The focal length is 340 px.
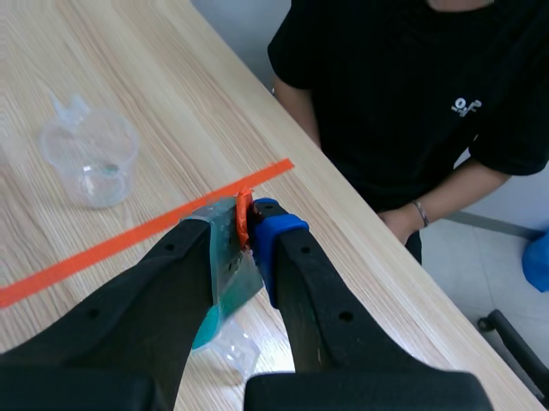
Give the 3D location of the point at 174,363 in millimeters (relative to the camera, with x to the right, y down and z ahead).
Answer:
(-27, 42, 87)

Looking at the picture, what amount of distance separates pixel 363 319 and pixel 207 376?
1.109 feet

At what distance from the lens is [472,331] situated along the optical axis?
0.465m

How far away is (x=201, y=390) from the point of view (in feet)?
1.122

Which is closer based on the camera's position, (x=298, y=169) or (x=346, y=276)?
(x=346, y=276)

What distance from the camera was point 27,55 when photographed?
492 millimetres

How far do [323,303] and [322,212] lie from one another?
1.411 feet

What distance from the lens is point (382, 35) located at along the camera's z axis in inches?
18.85

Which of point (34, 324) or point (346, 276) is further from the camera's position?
point (346, 276)

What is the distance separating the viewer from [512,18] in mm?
413

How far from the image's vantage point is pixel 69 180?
402 millimetres

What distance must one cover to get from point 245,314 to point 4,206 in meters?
0.303

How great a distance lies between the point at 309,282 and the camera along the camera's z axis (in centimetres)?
7.7

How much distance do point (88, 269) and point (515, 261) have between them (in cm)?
180.2

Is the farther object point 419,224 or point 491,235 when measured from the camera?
point 491,235

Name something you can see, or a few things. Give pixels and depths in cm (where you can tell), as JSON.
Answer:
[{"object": "blue cup", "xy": [215, 329]}, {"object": "strip", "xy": [227, 258], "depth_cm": 11.7}]

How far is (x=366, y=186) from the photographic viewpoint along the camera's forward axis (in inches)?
26.70

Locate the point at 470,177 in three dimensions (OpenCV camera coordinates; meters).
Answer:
(0.366, -0.050, 0.640)
